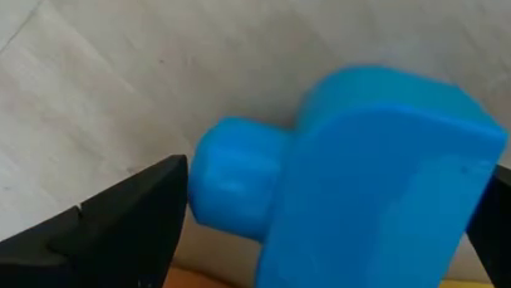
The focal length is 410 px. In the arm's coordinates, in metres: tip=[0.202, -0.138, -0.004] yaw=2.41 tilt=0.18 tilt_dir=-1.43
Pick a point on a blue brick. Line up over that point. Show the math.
Blue brick: at (360, 191)
Going straight down, the gripper lands at: (320, 170)
Error right in the image ≈ 0.009 m
Error up in the image ≈ 0.009 m, ignoring height (the point only appears below the landing spot because of the viewpoint)
Image right, in the arm's axes = (cos(yaw), sin(yaw)) = (cos(2.41), sin(2.41)) = (-0.744, 0.668)
Image up, in the arm's axes = (-sin(yaw), cos(yaw)) = (-0.668, -0.744)
Move = error right × image right + error up × image up = 0.009 × (-0.744, 0.668) + 0.009 × (-0.668, -0.744) = (-0.013, -0.001) m
Goal = tip + move = (0.202, -0.138) + (-0.013, -0.001) = (0.189, -0.139) m
Length of the move = √((-0.013)² + (-0.001)²) = 0.013 m
Lined up before the move (within 0.02 m)? 0.013 < 0.02, so yes
